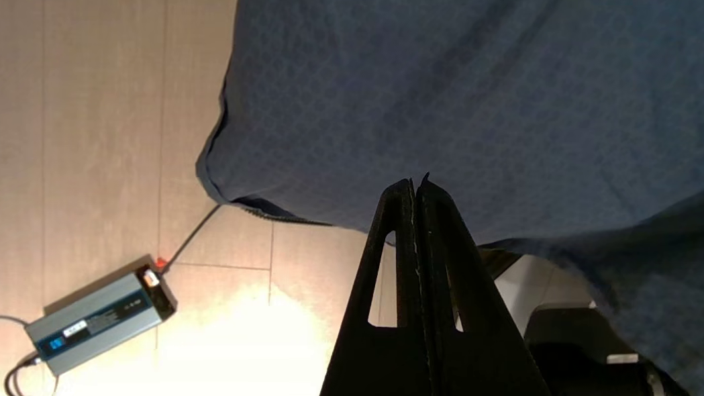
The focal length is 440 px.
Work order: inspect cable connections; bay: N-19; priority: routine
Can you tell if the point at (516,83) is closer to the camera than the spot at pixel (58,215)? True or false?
True

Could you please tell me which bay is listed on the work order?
N-19

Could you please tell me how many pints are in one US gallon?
There are 8 pints in one US gallon.

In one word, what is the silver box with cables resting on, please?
Floor

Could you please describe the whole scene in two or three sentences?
A large piece of dark blue-grey patterned fabric fills the upper right of the view, above a light wood-look floor. A silver and dark box with cables attached lies at the lower left, near a bright patch of light. Black gripper fingers point up from the bottom of the view, with a dark object at the lower right.

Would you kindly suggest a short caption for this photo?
Black gripper reaching toward dark fabric

